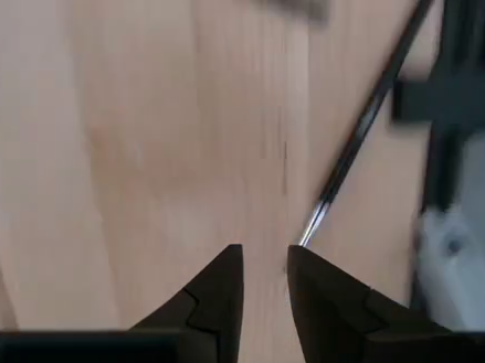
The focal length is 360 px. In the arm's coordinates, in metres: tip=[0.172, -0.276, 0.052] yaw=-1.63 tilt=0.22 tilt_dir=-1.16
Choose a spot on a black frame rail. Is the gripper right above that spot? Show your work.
Black frame rail: at (453, 99)
Spot straight below the gripper: (232, 211)
Gap right in the picture ≈ 0.104 m
Gap up in the picture ≈ 0.050 m
Picture right, in the arm's axes = (cos(yaw), sin(yaw)) = (cos(-1.63), sin(-1.63)) = (-0.059, -0.998)
Picture up, in the arm's axes = (-sin(yaw), cos(yaw)) = (0.998, -0.059)
Move = gap right * picture right + gap up * picture up = 0.104 * (-0.059, -0.998) + 0.050 * (0.998, -0.059) = (0.044, -0.107) m
Target = tip + move = (0.172, -0.276) + (0.044, -0.107) = (0.216, -0.383) m
Distance to move = sqrt(0.044^2 + (-0.107)^2) = 0.116 m
Lined up (within 0.02 m)? 0.116 >= 0.02, so no
